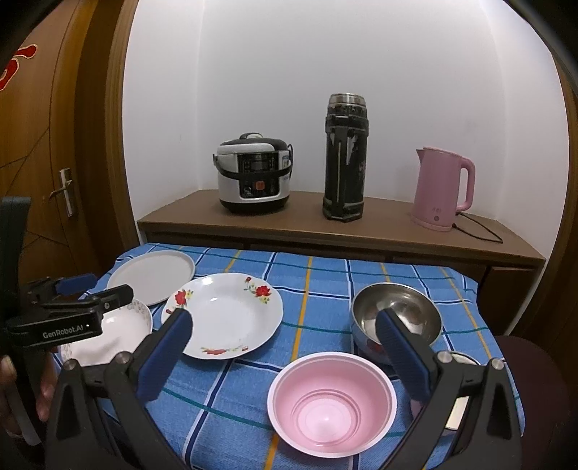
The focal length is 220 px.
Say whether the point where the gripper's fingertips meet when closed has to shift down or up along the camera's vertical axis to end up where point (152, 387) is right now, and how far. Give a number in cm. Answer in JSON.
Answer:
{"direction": "down", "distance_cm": 1.7}

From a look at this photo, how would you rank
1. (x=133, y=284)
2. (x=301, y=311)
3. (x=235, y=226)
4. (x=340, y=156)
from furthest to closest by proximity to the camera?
(x=235, y=226) > (x=340, y=156) > (x=133, y=284) > (x=301, y=311)

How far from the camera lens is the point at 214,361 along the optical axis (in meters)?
0.244

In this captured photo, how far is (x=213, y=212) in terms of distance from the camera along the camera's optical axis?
623mm

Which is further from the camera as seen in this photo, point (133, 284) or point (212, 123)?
point (212, 123)

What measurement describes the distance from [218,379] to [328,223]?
42.9 centimetres

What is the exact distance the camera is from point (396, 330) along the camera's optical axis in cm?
8.3

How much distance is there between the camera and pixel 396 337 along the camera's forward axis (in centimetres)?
8.2

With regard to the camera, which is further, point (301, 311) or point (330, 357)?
point (301, 311)

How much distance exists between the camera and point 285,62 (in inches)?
24.59

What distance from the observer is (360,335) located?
0.227 m

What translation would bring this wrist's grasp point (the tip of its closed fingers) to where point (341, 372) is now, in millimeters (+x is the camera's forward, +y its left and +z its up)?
(73, -62, -96)

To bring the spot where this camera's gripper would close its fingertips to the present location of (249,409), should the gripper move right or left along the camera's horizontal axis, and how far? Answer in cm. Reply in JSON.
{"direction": "left", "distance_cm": 3.7}

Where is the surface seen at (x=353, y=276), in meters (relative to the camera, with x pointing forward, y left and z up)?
(0.410, -0.137, -0.057)

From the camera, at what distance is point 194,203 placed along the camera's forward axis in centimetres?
72.7

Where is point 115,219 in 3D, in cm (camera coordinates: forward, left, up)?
(49.3, 47.1, 7.7)

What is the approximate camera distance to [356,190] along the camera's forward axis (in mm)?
526

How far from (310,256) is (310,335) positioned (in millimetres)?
245

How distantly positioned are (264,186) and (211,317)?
0.364 m

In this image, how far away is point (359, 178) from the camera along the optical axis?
0.517m

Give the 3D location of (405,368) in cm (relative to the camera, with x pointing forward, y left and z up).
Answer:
(7.1, -5.1, -5.0)

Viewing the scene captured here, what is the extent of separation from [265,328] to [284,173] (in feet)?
1.367

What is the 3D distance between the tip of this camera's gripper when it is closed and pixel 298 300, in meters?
0.230

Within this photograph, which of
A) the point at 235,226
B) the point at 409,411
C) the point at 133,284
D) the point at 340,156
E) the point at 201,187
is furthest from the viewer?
the point at 201,187

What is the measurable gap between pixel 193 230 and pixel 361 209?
1.485 feet

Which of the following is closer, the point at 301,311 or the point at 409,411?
the point at 409,411

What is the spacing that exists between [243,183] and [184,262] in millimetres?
244
